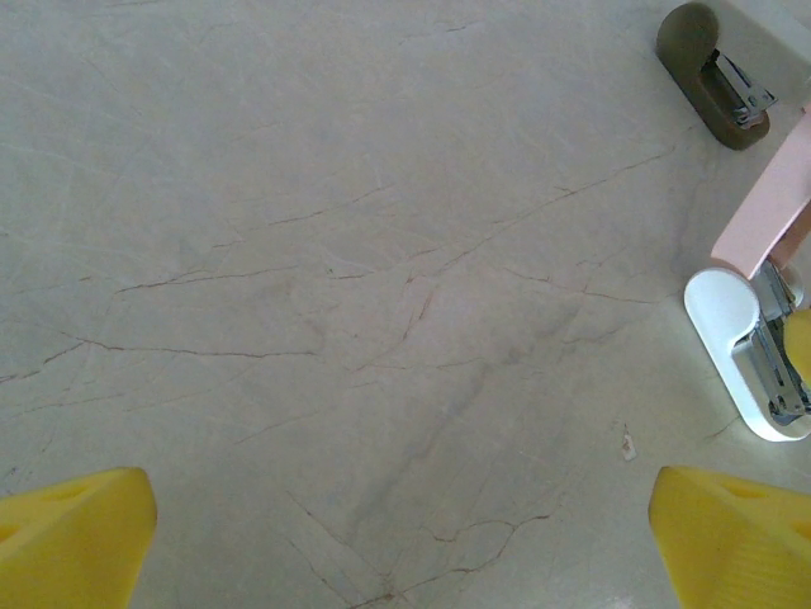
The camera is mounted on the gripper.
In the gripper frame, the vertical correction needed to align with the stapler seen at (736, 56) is three inches up.
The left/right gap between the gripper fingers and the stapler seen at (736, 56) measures five inches right.
